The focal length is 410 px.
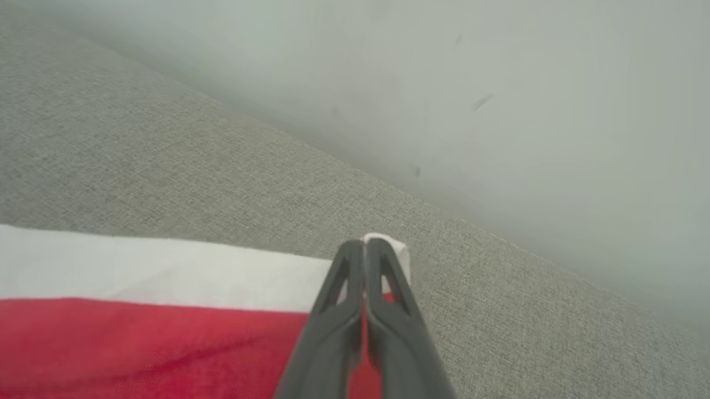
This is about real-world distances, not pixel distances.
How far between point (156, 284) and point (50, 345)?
39mm

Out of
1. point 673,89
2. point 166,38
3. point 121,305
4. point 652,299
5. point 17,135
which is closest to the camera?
point 121,305

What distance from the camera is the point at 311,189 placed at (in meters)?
0.214

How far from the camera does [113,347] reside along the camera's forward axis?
0.464 ft

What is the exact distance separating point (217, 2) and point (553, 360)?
381mm

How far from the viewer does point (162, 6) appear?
40.8 cm

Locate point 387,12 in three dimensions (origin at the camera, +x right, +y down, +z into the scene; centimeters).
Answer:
(2.4, -13.5, 30.8)

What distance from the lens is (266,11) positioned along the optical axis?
35.9 cm

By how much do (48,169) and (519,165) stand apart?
0.304 metres

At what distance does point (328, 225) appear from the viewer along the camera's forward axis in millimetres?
195

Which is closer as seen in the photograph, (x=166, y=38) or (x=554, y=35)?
(x=554, y=35)

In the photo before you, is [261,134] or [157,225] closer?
[157,225]

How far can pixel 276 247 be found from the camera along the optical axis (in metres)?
0.180

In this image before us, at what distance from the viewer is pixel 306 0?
0.334 meters

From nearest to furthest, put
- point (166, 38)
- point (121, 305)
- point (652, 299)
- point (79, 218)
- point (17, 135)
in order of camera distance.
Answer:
point (121, 305) → point (79, 218) → point (17, 135) → point (652, 299) → point (166, 38)

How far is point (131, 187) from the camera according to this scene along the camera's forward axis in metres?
0.192

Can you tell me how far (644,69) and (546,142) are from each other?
0.077m

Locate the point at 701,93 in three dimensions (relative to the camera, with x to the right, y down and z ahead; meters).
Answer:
(0.212, -0.065, 0.238)

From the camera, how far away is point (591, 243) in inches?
13.12

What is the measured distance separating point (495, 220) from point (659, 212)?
0.418ft

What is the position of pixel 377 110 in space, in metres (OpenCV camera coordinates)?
(0.020, -0.077, 0.363)

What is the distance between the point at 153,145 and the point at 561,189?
289 mm

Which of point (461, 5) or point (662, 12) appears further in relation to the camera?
point (461, 5)
